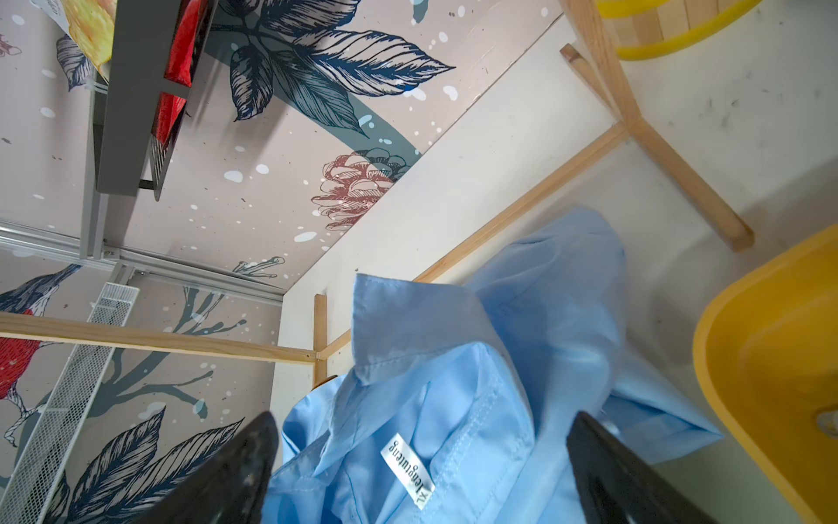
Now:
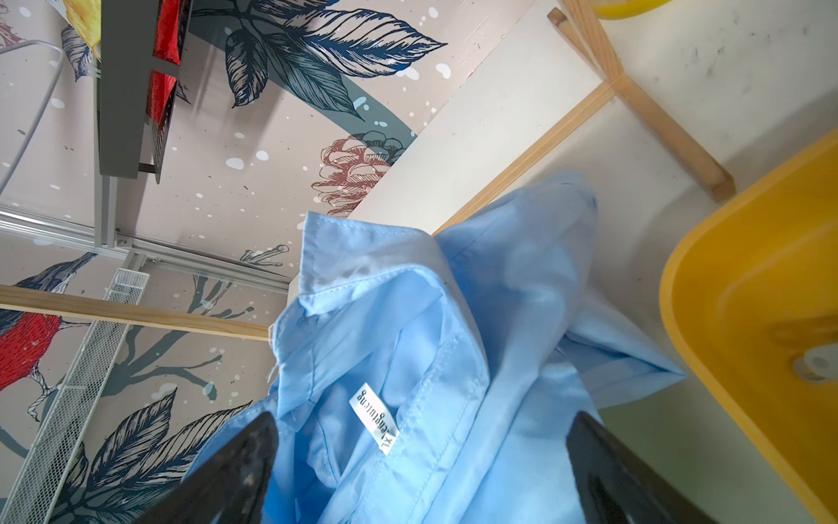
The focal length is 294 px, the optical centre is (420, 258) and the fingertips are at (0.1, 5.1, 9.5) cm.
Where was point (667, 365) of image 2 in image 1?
[702, 423]
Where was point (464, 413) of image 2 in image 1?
[506, 472]
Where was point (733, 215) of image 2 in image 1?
[768, 277]
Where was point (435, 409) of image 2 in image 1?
[474, 465]
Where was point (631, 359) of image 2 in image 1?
[667, 416]
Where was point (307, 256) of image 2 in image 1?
[357, 320]
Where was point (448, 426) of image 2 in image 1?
[488, 484]
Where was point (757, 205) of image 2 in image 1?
[788, 271]
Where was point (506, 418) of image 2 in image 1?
[552, 481]
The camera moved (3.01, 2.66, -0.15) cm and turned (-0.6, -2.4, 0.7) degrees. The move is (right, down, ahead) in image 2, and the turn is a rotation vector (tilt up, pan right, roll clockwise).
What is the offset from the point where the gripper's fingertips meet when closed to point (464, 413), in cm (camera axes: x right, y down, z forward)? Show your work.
Same point in image 1: (506, 472)
Lens distortion: small
With the camera's turn undone = (506, 472) rotated by (0.6, 2.4, -0.7) degrees = (521, 469)
Disparity in x = 521 − 464 = 57 px
Pixels from centre = 521 − 420 = 101 px
Depth = (focal length × move right − pixels from centre × move ahead) ÷ disparity = (294 × 3.01 − 101 × (-0.15)) ÷ 57 = (884.94 − (-15.15)) ÷ 57 = 900.09 ÷ 57 = 15.8 cm
Right of the camera ≈ 2.4 cm
Down from the camera ≈ 7.7 cm
Offset = (right, down, depth) − fingertips = (2.4, 7.7, 15.8) − (0.1, 5.1, 9.5) = (2.3, 2.6, 6.3) cm
If I closed now, would that point be between the fingertips? no
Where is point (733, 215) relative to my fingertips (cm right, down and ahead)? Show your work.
Same point in image 1: (768, 277)
Lens distortion: small
With the camera's turn undone = (768, 277) rotated by (0.6, 2.4, -0.7) degrees = (799, 270)
Disparity in x = 799 − 733 = 66 px
Pixels from centre = 799 − 420 = 379 px
Depth = (focal length × move right − pixels from centre × move ahead) ÷ disparity = (294 × 3.01 − 379 × (-0.15)) ÷ 66 = (884.94 − (-56.85)) ÷ 66 = 941.79 ÷ 66 = 14.3 cm
Right of the camera = (x − centre x) × depth ÷ focal length = (733 − 420) × 14.3 ÷ 294 = 15.2 cm
Down from the camera = (y − centre y) × depth ÷ focal length = (215 − 258) × 14.3 ÷ 294 = -2.1 cm
Offset = (right, down, depth) − fingertips = (15.2, -2.1, 14.3) − (0.1, 5.1, 9.5) = (15.1, -7.2, 4.8) cm
If I closed now, would that point be between the fingertips? no
